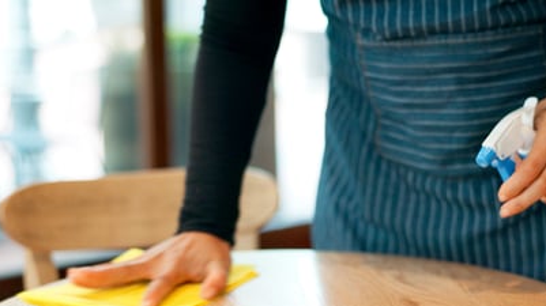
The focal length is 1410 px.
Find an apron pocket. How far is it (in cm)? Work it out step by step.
Position in the image: (448, 93)
Edges: (377, 123), (543, 53)
Size in pixels = √((543 − 377)² + (123 − 53)²) = 180 px
True size ≈ 19.9 cm
Distance from the camera = focal length × true size / size in pixels = 1410 × 19.9 / 180 = 155.9 cm
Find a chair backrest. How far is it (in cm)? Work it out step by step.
Position in the image: (116, 214)
Edges: (2, 227), (277, 195)
Size in pixels = √((277 − 2)² + (227 − 195)²) = 277 px
True size ≈ 37.4 cm
Distance from the camera = focal length × true size / size in pixels = 1410 × 37.4 / 277 = 190.4 cm
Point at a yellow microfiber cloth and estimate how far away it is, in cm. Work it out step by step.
Position in the image: (130, 298)
Edges: (21, 298), (255, 276)
Size in pixels = √((255 − 21)² + (298 − 276)²) = 235 px
True size ≈ 23.8 cm
Distance from the camera = focal length × true size / size in pixels = 1410 × 23.8 / 235 = 142.8 cm
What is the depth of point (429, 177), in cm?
160.6
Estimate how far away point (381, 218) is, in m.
1.662
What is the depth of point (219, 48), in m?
1.607
